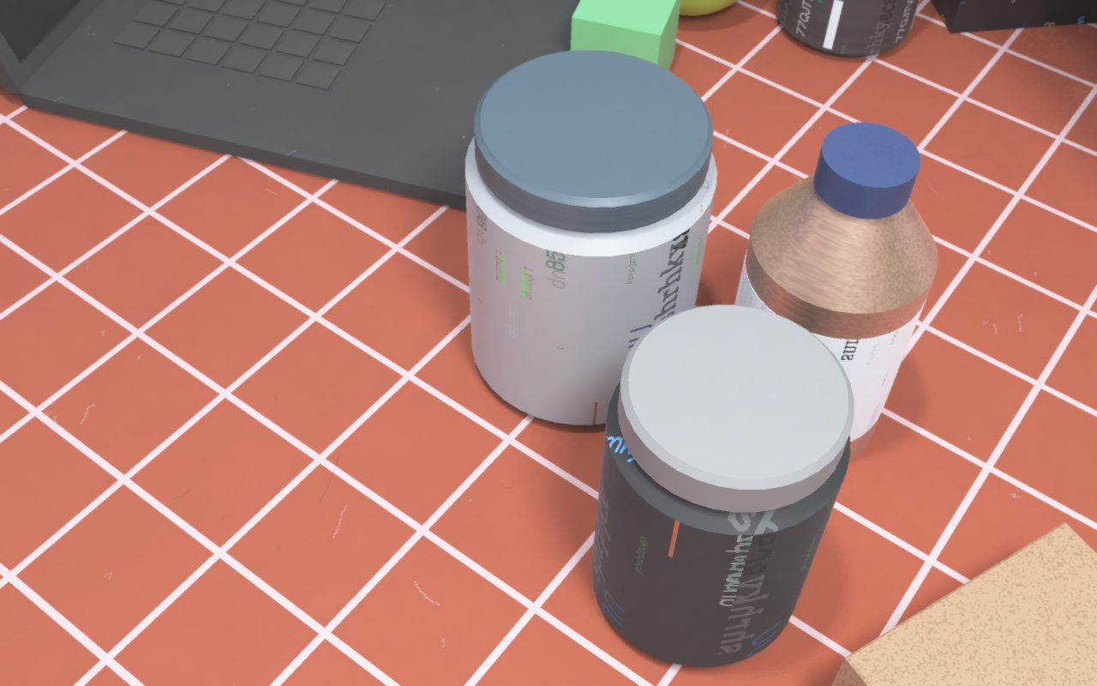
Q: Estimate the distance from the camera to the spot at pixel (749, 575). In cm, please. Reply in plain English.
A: From the lens, the spot at pixel (749, 575) is about 34.4 cm away.
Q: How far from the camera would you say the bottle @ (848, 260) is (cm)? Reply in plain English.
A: Relative to the camera, the bottle @ (848, 260) sits at a depth of 37.4 cm.
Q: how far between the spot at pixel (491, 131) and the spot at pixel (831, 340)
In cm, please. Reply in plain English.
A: Taking depth into account, the spot at pixel (491, 131) and the spot at pixel (831, 340) are 12.8 cm apart.
